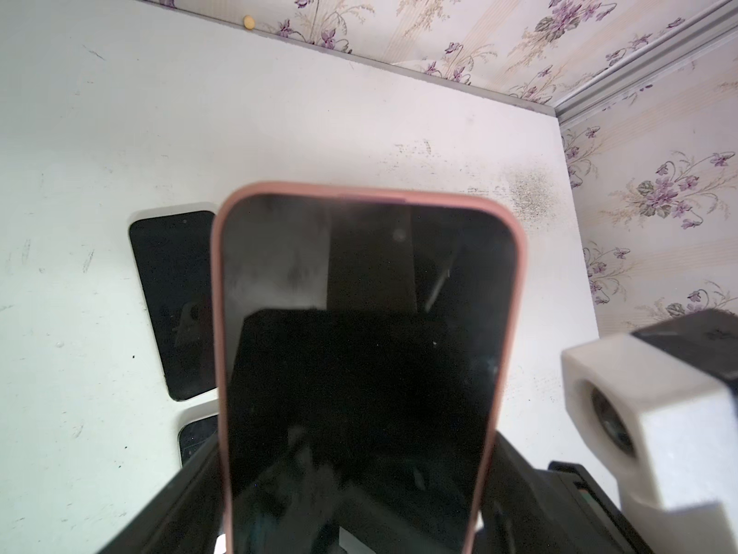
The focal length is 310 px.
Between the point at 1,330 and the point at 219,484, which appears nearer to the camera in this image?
the point at 219,484

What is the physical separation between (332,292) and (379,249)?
14mm

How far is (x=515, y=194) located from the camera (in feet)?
1.74

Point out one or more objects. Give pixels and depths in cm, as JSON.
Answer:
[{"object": "table", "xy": [62, 143], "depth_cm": 23.8}]

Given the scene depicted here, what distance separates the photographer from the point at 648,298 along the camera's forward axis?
611 millimetres

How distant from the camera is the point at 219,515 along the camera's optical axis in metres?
0.08

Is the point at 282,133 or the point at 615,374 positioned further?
the point at 282,133

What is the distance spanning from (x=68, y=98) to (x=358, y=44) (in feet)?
1.07

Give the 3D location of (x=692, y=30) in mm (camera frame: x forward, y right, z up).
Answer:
(505, 504, 361)

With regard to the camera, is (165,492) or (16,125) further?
(16,125)

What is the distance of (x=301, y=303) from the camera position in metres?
0.07

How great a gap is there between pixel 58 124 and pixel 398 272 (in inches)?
12.91

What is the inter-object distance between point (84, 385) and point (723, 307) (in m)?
0.85

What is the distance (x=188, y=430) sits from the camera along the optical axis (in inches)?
9.82

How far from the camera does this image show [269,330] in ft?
0.24

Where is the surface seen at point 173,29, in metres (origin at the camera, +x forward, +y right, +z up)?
(0.291, -0.191, 0.225)

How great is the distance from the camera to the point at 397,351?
2.97 inches

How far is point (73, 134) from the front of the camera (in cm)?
24.2
